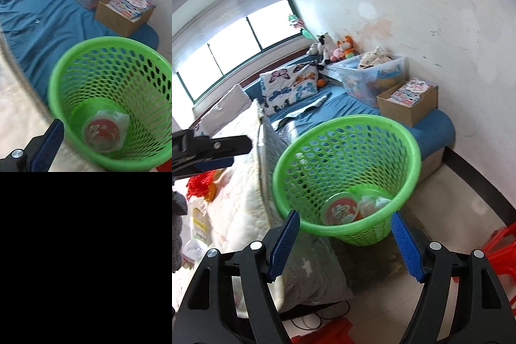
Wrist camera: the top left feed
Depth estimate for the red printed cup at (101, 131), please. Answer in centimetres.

46.3 cm.

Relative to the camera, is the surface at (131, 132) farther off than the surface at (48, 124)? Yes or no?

Yes.

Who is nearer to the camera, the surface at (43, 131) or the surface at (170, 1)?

The surface at (43, 131).

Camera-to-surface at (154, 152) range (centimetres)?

25.4 cm.

